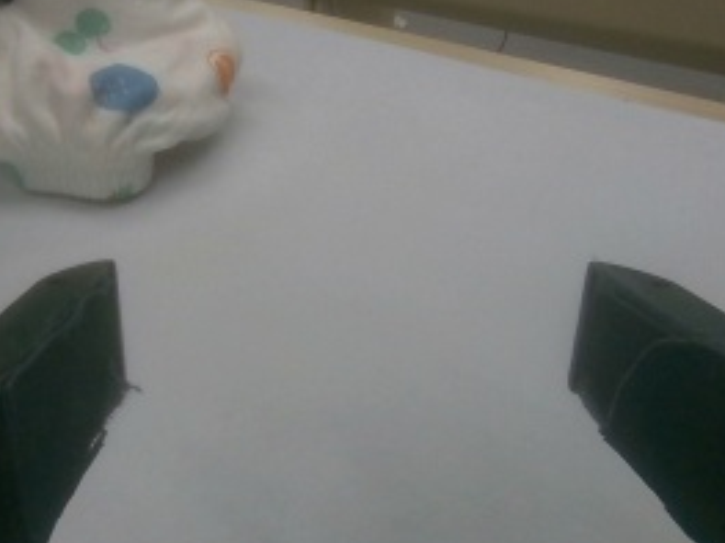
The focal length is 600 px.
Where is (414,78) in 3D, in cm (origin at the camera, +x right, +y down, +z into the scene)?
(3.4, -12.9, 40.2)

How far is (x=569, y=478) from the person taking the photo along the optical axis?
18.2 cm

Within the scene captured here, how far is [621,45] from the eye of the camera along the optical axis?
1.751 meters

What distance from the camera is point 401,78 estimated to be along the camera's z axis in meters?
0.400

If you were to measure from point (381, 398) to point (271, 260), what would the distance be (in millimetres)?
77

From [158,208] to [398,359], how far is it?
0.131 metres

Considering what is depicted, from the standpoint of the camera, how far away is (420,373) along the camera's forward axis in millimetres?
204

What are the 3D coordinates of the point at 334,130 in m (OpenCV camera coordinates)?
(-0.016, -0.079, 0.333)

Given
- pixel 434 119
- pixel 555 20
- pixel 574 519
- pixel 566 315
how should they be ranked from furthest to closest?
pixel 555 20, pixel 434 119, pixel 566 315, pixel 574 519

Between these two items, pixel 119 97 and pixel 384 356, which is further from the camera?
pixel 119 97

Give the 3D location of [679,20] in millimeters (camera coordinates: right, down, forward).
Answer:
(819, -656, 1638)

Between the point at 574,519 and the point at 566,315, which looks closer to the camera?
the point at 574,519

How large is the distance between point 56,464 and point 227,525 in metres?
0.100

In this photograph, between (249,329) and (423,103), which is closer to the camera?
(249,329)

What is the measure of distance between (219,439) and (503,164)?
0.694 feet

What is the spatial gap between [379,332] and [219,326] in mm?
57

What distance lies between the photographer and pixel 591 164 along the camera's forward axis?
328 millimetres

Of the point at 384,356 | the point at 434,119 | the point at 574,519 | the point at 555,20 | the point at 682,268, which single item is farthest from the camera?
the point at 555,20

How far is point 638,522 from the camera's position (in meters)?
0.174

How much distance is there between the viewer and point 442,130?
1.128 feet

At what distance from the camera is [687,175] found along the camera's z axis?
1.084 feet

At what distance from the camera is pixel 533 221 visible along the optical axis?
27.9cm

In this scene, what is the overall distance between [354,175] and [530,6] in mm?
1724
